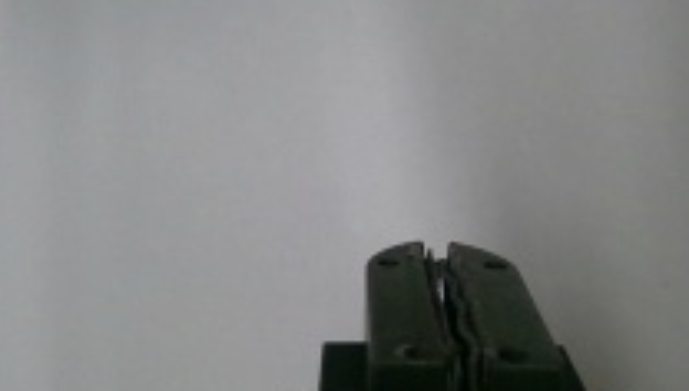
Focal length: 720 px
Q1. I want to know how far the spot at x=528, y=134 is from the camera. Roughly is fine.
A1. 0.15 m

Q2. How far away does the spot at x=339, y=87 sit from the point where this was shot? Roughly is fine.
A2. 0.16 m

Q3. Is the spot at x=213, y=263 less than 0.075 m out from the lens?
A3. no

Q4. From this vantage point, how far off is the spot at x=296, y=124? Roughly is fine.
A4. 0.16 m

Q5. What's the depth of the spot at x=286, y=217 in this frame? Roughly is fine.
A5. 0.16 m

